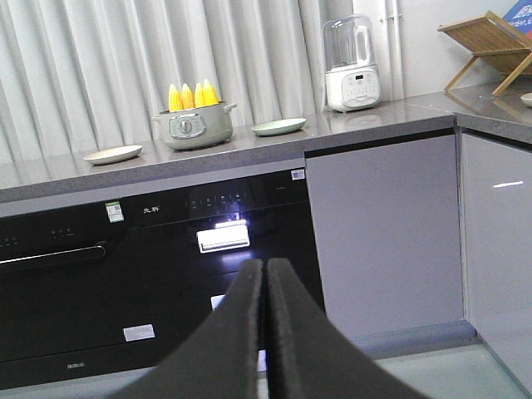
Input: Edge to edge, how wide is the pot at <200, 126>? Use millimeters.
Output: Looks like 124 mm.
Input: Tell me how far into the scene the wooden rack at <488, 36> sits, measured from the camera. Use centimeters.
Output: Close to 147.1 cm.
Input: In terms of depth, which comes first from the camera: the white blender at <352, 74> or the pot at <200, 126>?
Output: That would be the pot.
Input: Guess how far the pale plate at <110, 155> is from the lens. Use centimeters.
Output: I'd estimate 138.9 cm.
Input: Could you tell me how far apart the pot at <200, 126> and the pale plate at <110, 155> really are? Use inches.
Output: Roughly 12.9 in in a straight line.
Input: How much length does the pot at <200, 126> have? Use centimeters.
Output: 23.3 cm, roughly.
